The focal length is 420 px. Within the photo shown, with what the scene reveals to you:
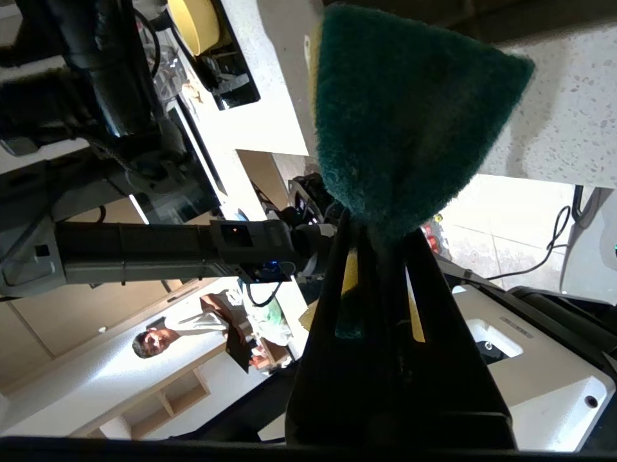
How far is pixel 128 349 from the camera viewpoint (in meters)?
3.08

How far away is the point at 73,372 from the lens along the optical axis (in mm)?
3052

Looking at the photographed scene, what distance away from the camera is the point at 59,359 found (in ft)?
10.35

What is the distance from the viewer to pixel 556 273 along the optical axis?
1130 mm

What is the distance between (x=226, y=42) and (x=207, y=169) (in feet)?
2.48

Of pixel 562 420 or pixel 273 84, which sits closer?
pixel 562 420

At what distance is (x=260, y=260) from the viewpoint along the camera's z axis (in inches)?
23.26

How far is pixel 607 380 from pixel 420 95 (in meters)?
0.42

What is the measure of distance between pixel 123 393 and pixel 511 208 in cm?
293.5

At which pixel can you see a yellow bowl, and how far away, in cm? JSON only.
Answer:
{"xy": [197, 22], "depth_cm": 70.1}

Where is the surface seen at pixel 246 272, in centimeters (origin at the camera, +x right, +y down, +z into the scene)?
(-8.7, 5.8, 58.5)

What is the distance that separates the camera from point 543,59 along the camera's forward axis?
24.9cm

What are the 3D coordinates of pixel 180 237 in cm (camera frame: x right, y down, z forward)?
(-16.2, 0.8, 53.7)

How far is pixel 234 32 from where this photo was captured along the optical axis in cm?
69.6

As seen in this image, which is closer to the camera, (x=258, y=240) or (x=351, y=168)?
(x=351, y=168)

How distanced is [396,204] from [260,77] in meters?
0.66

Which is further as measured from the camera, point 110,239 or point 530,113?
point 110,239

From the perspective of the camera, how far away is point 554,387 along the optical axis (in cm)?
35.4
